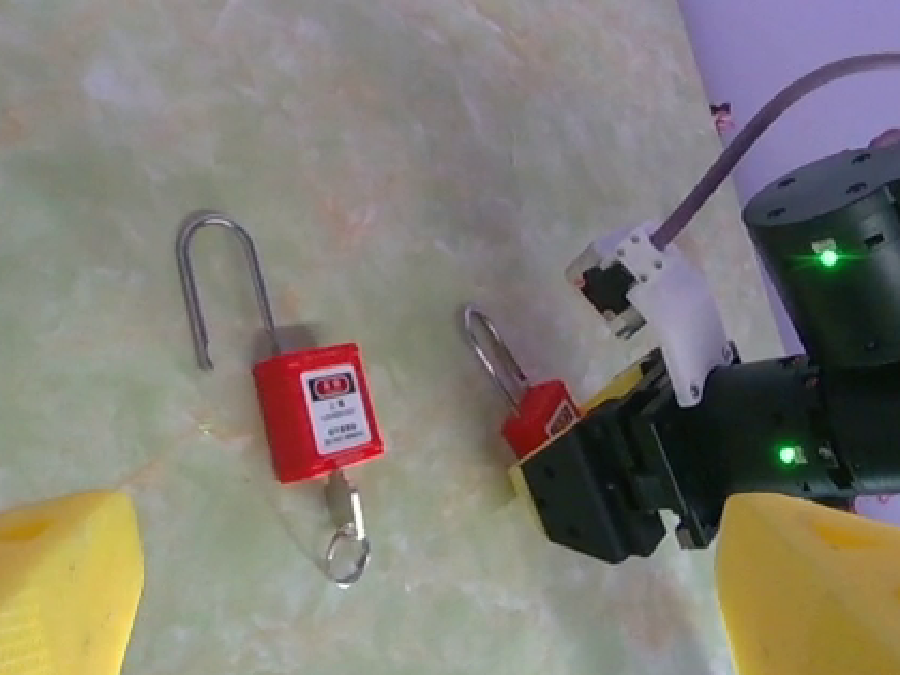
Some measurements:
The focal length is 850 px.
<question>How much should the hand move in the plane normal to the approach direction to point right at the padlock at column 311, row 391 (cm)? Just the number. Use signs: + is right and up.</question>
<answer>-4.3, -13.4</answer>
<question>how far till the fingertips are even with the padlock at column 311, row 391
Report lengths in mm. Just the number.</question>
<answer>170</answer>
